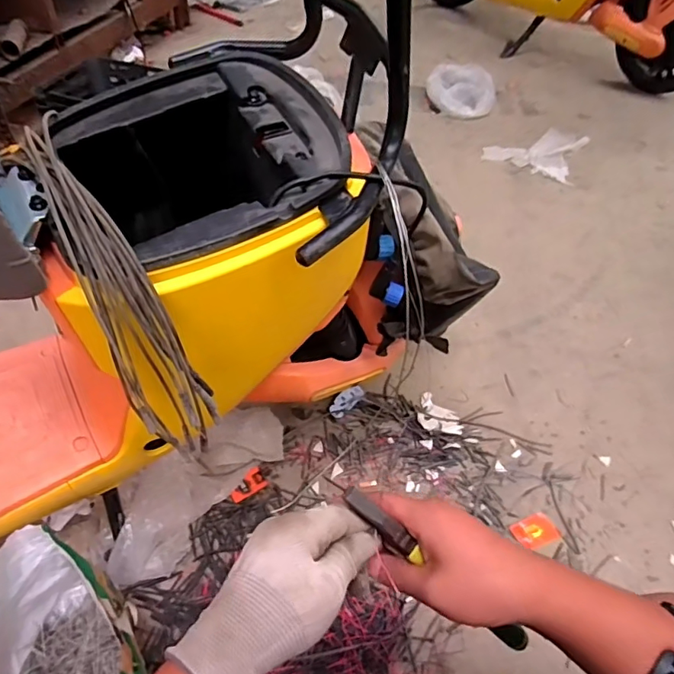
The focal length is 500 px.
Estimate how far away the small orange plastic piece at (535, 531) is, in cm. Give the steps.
Edges: (518, 541), (555, 524)
Physical size ≈ 7.2 cm
Apparent size = √((555 - 518)² + (541 - 524)²) = 41 px
Distance = focal length · physical size / apparent size = 500 · 7.2 / 41 = 87.8 cm
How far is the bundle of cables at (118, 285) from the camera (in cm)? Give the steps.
Edges: (22, 127), (199, 450)
Physical size ≈ 35.9 cm
Apparent size = √((199 - 22)² + (450 - 127)²) = 368 px
Distance = focal length · physical size / apparent size = 500 · 35.9 / 368 = 48.8 cm
